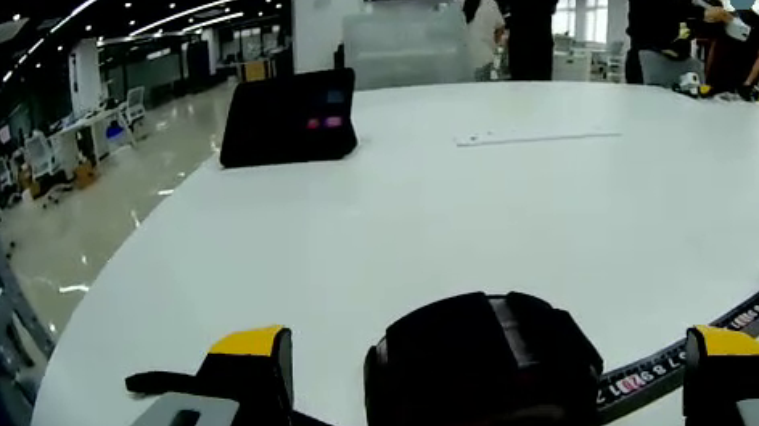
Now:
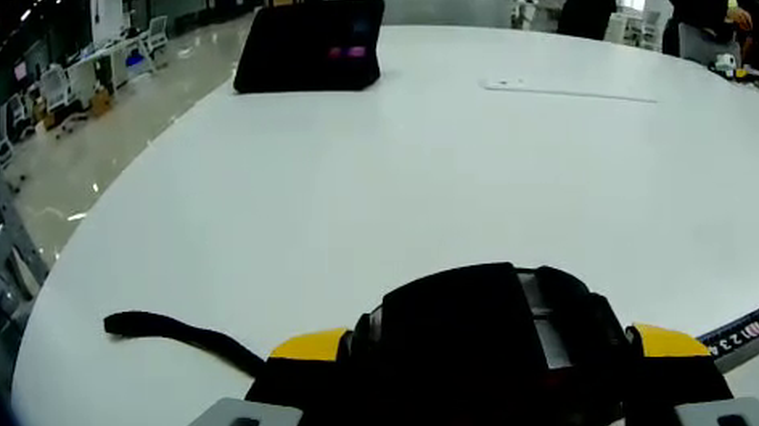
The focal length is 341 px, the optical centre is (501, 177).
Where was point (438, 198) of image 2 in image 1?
[424, 252]
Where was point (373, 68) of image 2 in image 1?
[351, 136]
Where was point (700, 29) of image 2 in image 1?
[660, 53]
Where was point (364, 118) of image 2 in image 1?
[346, 185]
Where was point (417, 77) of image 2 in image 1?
[393, 141]
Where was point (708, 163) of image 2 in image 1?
[678, 182]
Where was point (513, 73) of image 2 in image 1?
[484, 125]
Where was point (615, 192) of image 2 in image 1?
[589, 225]
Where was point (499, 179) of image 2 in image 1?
[479, 228]
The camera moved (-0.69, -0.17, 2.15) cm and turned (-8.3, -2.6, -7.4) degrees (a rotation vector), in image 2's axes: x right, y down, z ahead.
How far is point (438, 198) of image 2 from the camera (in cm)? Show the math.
Match in image 1: (424, 252)
Lens distortion: small
With the camera's turn undone = (424, 252) rotated by (8.3, 2.6, 7.4) degrees = (436, 192)
Parallax in y = 192 − 198 = -6 px, too small to triangulate
Depth ≈ 24.8 cm
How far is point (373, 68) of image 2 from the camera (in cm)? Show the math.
Match in image 1: (351, 136)
Lens distortion: too large to triangulate
Depth ≈ 42.9 cm
